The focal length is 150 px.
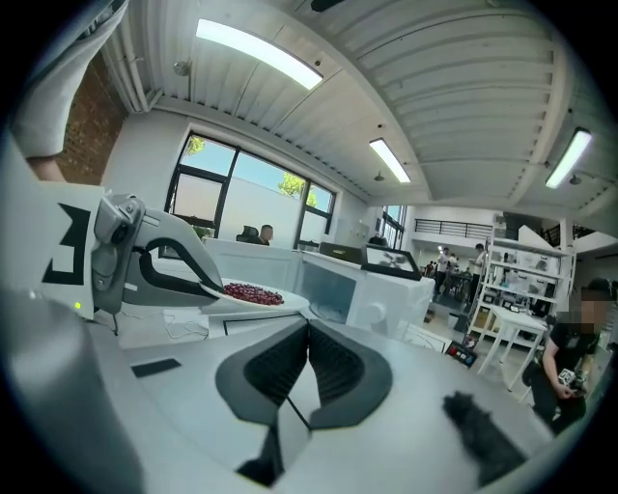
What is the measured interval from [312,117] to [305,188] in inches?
59.61

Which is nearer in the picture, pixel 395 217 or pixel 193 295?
pixel 193 295

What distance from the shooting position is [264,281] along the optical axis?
50.3 cm

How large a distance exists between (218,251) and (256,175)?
2596mm

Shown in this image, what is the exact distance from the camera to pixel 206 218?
86.16 inches

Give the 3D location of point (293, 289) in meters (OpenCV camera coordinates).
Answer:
(-0.065, 0.177, 0.583)

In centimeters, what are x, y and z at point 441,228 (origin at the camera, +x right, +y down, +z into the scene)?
(381.5, -53.9, 331.9)

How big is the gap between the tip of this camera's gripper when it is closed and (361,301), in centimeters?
23.4

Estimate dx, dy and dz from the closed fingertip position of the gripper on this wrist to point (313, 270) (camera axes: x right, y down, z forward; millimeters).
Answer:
(26, 50, 517)

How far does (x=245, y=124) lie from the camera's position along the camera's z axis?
184.9 cm

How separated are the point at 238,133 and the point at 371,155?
2.279 meters

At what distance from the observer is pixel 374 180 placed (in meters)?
3.010

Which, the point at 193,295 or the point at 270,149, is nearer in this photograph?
the point at 193,295

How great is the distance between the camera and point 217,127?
169.8 cm

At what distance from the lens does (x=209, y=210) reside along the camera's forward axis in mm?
2191

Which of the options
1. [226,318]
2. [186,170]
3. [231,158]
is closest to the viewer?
[226,318]

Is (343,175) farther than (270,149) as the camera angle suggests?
Yes

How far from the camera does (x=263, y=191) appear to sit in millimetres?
2609

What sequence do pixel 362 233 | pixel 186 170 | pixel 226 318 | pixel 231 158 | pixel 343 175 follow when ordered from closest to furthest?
pixel 226 318 → pixel 186 170 → pixel 231 158 → pixel 343 175 → pixel 362 233

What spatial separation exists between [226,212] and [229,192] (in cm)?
36.1

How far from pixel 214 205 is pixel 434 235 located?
17.859ft

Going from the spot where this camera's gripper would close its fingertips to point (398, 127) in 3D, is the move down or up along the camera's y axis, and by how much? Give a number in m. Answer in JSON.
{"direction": "up", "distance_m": 1.470}

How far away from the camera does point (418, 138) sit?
4.779 ft

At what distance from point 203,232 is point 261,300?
2679 mm

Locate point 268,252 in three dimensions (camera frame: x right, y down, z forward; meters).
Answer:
(-0.139, 0.019, 0.496)

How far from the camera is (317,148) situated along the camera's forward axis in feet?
7.766

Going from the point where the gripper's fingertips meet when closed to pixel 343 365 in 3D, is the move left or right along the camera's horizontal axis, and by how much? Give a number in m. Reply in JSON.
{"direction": "right", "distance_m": 0.025}
